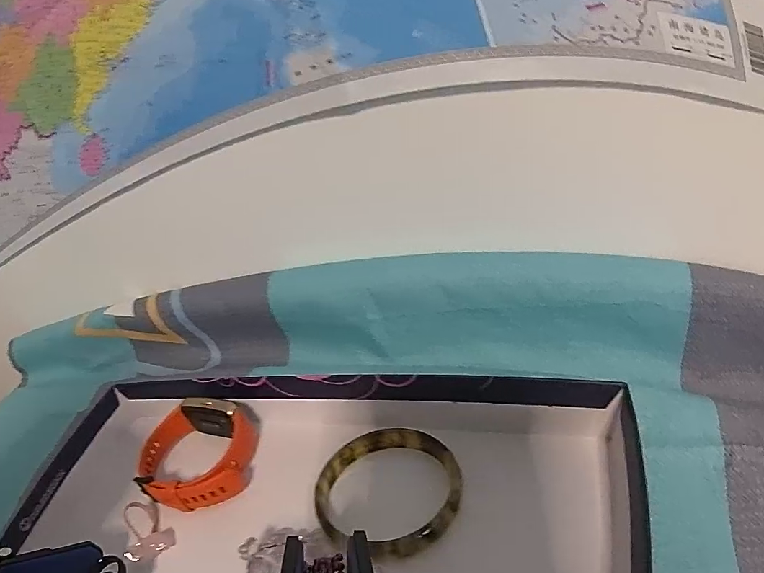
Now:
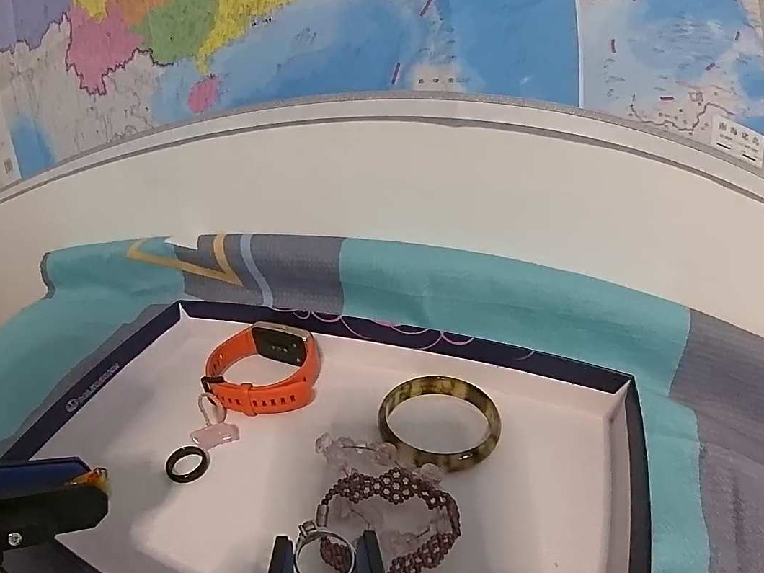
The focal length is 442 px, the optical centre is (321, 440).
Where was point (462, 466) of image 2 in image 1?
[415, 549]
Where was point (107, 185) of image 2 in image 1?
[41, 266]
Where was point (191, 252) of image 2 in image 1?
[129, 320]
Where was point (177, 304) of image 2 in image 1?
[113, 389]
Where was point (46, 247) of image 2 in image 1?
[9, 334]
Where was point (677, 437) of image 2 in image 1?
[696, 445]
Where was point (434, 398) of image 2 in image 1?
[385, 455]
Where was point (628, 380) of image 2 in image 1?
[619, 390]
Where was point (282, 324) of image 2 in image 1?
[208, 398]
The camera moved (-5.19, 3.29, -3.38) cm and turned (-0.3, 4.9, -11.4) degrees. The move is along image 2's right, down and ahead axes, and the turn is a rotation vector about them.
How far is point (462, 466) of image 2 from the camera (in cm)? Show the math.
Same point in image 1: (415, 549)
Lens distortion: small
With the camera's turn undone = (415, 549) rotated by (0.3, -4.9, 11.4) degrees = (354, 558)
Shift in x = 354 - 462 = -108 px
Pixels from centre = 354 - 321 = 33 px
Depth = (focal length × move right - pixels from centre × move ahead) / shift = (442 × (-5.19) - 33 × (-3.38)) / (-108) = (-2293.98 - (-111.54)) / (-108) = -2182.44 / (-108) = 20.2 cm
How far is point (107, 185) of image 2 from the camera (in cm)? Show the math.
Same point in image 1: (41, 266)
Lens distortion: too large to triangulate
Depth ≈ 37.6 cm
